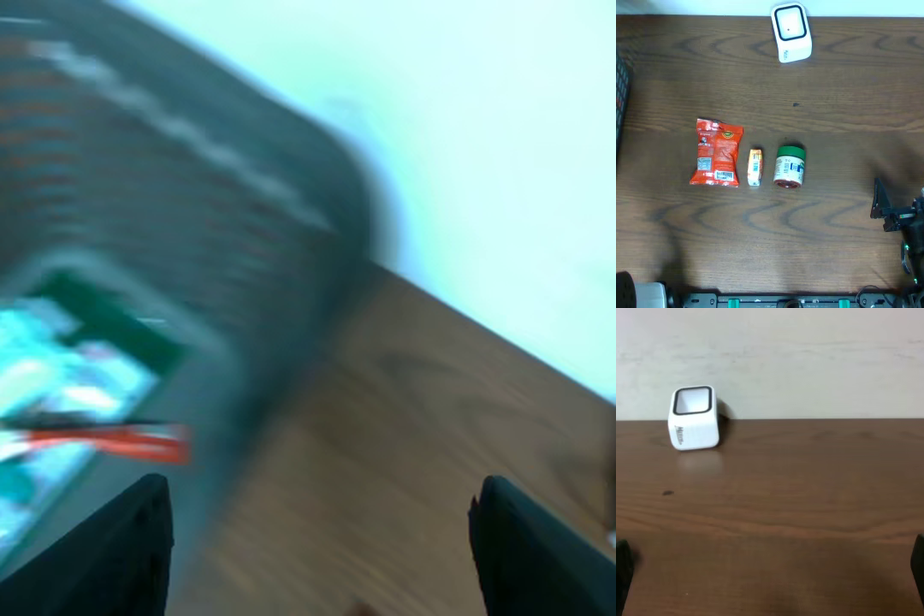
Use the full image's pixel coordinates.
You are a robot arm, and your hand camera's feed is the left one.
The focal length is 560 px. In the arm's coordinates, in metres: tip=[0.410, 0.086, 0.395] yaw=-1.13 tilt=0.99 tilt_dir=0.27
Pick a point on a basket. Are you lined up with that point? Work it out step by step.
Basket: at (196, 223)
Spot straight below the gripper: (185, 590)
Gap right in the image ≈ -0.031 m
Gap up in the image ≈ 0.232 m
Image right, in the arm's axes = (cos(yaw), sin(yaw)) = (cos(-1.13), sin(-1.13)) = (0.427, -0.904)
Image up, in the arm's axes = (-sin(yaw), cos(yaw)) = (0.904, 0.427)
Move = gap right × image right + gap up × image up = -0.031 × (0.427, -0.904) + 0.232 × (0.904, 0.427) = (0.196, 0.127) m
New position = tip + move = (0.410, 0.086) + (0.196, 0.127) = (0.606, 0.213) m
Distance to move = √(0.196² + 0.127²) = 0.234 m
Lined up (within 0.02 m)? 0.234 ≥ 0.02, so no
